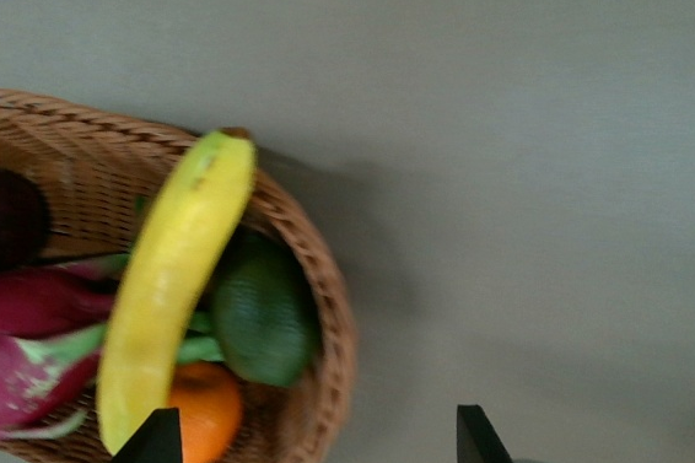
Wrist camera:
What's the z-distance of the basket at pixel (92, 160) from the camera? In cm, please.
32.5 centimeters

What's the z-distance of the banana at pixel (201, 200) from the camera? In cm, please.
22.8 centimeters

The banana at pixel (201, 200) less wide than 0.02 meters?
Nope

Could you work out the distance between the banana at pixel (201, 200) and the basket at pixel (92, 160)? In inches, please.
5.8 inches

